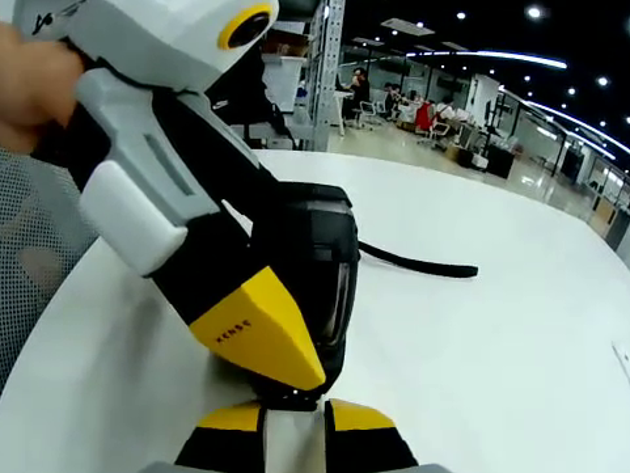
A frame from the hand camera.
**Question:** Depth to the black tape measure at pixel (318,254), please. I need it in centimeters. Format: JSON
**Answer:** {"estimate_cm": 10.2}

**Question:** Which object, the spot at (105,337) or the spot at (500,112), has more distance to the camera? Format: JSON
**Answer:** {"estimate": "spot at (500,112)"}

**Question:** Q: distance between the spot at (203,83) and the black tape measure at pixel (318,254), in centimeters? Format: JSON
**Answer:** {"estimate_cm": 10.0}

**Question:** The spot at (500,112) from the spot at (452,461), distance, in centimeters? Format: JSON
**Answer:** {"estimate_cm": 636.7}

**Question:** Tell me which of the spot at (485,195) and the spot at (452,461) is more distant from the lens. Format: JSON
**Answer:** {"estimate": "spot at (485,195)"}

